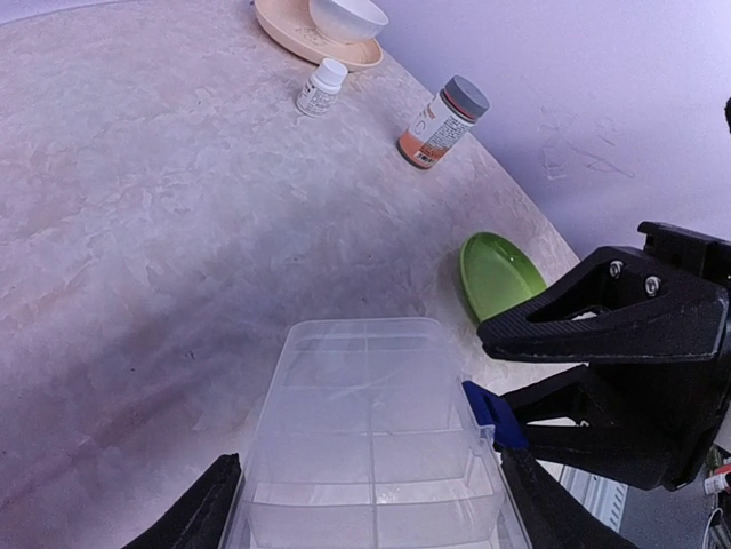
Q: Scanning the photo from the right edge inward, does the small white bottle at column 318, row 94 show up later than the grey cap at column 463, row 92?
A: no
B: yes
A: B
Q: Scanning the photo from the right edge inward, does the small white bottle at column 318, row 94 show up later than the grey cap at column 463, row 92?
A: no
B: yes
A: B
